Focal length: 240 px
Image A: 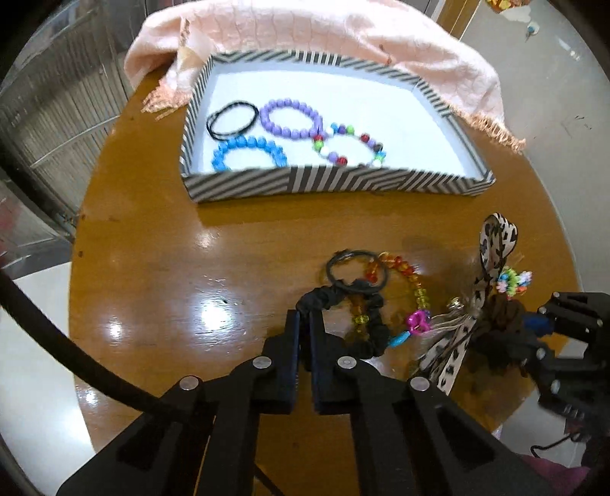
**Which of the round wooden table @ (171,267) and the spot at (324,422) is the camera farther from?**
The round wooden table @ (171,267)

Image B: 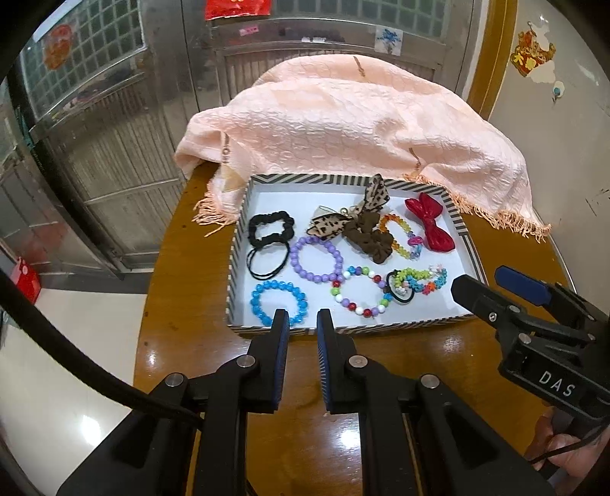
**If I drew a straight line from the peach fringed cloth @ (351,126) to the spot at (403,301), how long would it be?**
0.272 m

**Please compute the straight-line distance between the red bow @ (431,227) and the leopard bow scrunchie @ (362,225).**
0.115 m

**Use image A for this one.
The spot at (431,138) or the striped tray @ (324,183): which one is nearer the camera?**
The striped tray @ (324,183)

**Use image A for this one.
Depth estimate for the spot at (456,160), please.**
0.253 m

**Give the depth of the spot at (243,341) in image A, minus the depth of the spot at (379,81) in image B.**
-0.282 m

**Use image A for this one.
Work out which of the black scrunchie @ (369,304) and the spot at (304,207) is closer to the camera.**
The black scrunchie @ (369,304)

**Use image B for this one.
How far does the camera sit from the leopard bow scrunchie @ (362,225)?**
0.299 m

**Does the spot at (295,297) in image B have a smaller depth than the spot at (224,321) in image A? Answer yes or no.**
No

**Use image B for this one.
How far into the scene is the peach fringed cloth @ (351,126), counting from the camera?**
0.326 m

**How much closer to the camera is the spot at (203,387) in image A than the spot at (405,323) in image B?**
0.154 m

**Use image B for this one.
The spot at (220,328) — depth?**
0.251 m

